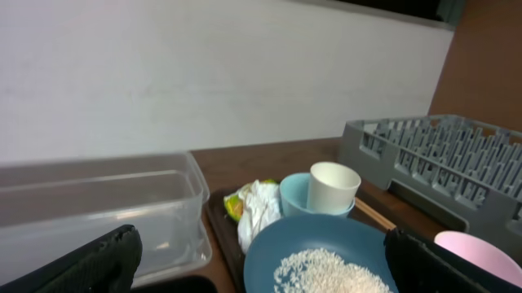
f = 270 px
1. Quick one: lateral offset from the jaws to the rice, in mm? No need to be exact.
Probably 64 mm right.
2. Determine whether the white cup is within 200 mm of the end-effector fingertips. (Y/N)
N
3. wrist camera: gripper needs up or down to point at the rice?
Looks like down.
